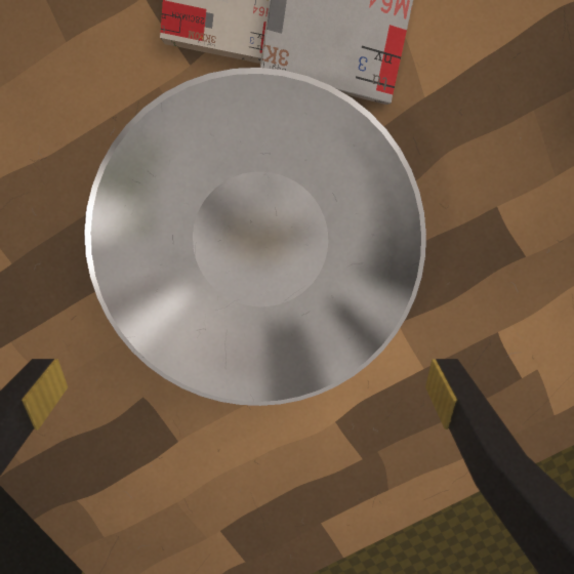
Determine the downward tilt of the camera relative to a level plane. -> Roughly 75 degrees
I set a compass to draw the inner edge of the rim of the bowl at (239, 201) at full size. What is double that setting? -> Roughly 8 inches
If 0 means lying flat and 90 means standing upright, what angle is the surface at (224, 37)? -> Roughly 0 degrees
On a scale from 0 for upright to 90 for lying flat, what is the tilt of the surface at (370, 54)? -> Roughly 80 degrees
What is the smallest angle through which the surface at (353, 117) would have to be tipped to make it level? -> Roughly 54 degrees
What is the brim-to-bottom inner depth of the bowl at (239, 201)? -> Roughly 2 inches
